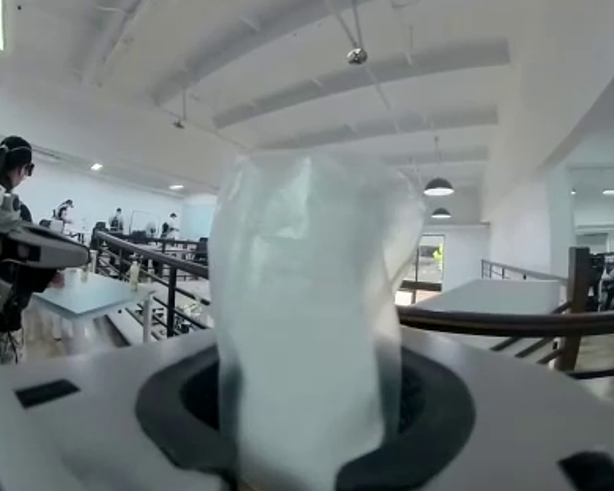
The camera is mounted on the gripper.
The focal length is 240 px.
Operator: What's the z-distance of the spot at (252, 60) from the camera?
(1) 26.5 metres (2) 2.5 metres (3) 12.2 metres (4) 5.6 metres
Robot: (2)
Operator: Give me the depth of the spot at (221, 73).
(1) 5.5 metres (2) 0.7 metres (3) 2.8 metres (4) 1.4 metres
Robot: (3)
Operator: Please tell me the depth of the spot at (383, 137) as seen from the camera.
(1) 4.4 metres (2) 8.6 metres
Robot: (1)
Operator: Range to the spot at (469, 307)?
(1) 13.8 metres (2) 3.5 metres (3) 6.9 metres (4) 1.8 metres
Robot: (4)
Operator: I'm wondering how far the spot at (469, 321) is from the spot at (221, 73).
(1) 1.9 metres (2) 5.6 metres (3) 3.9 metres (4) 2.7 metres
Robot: (3)
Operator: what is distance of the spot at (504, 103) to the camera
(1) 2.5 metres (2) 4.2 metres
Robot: (1)
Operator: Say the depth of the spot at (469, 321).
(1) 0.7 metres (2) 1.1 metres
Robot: (1)
